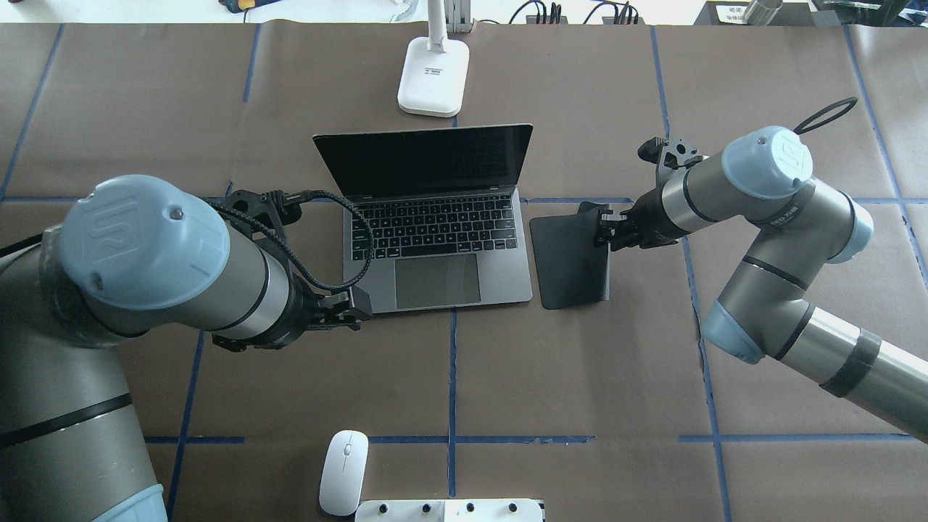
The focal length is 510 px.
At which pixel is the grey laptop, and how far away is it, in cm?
(451, 201), 88.9 cm
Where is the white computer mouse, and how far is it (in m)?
(346, 460), 0.718 m
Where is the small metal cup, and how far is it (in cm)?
(761, 12), 107.7 cm
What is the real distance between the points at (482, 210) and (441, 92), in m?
0.25
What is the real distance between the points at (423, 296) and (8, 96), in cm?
90.1
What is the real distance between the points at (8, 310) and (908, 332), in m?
1.12
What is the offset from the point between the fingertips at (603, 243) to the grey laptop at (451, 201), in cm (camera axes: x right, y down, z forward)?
-25.0, -7.6, 6.4
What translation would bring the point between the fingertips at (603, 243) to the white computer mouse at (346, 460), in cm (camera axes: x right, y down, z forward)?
-39.4, 31.0, -10.7
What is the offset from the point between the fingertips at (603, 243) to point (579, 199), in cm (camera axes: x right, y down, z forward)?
-2.3, -8.2, 7.3
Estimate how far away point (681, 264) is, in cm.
85.8
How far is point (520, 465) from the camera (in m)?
0.75
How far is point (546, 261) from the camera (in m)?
0.86
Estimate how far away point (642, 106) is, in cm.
97.6
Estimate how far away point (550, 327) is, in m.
0.82
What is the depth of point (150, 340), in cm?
80.1
